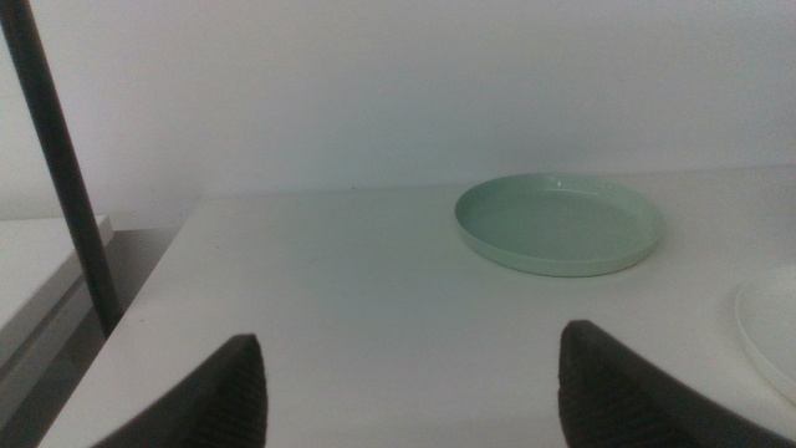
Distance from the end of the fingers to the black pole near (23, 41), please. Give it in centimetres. Around 35.8 cm
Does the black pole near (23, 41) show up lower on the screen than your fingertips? No
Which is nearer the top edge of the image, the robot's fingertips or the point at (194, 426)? The robot's fingertips
